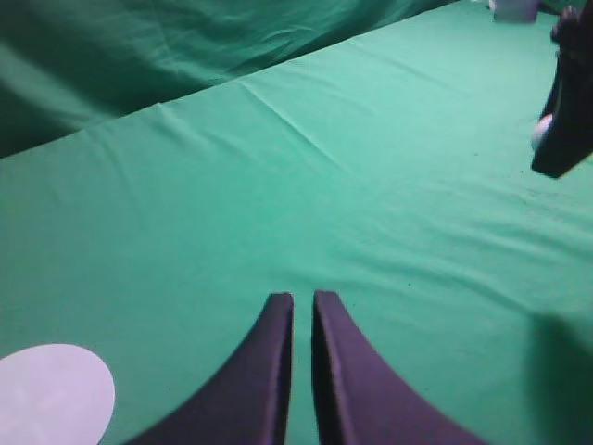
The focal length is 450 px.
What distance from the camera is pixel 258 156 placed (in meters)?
0.564

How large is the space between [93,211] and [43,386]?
0.209 m

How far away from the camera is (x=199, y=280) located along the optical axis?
1.390ft

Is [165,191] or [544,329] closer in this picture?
[544,329]

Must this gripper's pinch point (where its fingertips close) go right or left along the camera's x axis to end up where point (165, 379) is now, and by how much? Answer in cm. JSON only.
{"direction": "left", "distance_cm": 10.3}

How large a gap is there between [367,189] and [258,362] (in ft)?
1.395

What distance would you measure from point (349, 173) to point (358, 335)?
433 millimetres

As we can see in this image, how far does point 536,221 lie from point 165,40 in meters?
0.545

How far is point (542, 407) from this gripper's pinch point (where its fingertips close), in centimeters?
27.5

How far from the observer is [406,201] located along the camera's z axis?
1.567 feet

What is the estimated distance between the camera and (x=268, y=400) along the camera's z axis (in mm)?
71

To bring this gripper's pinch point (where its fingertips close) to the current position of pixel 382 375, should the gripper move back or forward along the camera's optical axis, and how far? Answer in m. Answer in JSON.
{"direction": "back", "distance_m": 0.040}

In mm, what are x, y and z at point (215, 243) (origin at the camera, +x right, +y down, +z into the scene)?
(-81, 36, 458)

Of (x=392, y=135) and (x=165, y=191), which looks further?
(x=392, y=135)

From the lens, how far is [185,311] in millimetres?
399

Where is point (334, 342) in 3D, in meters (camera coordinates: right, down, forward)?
(0.008, 0.027, 0.091)

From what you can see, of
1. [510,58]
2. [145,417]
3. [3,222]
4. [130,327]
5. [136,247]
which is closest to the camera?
[145,417]

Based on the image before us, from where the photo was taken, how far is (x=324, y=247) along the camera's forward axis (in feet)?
1.443

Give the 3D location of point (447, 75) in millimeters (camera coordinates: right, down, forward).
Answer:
(221, -193, 673)

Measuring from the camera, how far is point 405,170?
20.36 inches

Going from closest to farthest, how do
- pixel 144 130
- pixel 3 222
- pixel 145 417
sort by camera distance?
pixel 145 417 → pixel 3 222 → pixel 144 130

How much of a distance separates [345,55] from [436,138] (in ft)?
0.909

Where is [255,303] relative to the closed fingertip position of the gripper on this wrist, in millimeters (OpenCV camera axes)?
(-38, 52, 277)

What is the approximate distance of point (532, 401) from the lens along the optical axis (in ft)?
1.038

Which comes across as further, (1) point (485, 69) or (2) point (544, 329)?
(1) point (485, 69)

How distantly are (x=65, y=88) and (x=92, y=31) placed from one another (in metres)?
0.086

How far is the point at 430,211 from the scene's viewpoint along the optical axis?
1.518 feet
